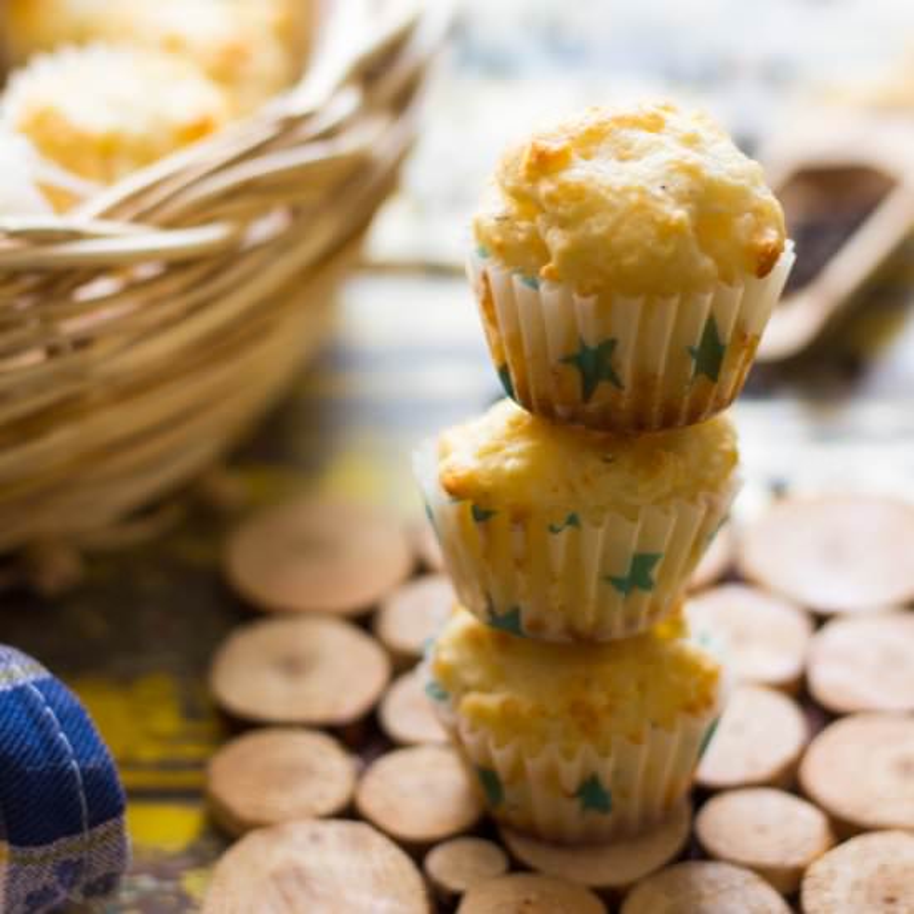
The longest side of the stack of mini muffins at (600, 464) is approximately 0.111 m.
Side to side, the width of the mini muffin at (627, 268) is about 0.048 m.
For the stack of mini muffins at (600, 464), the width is 0.048 m.
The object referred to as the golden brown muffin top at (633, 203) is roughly 0.042 m long.
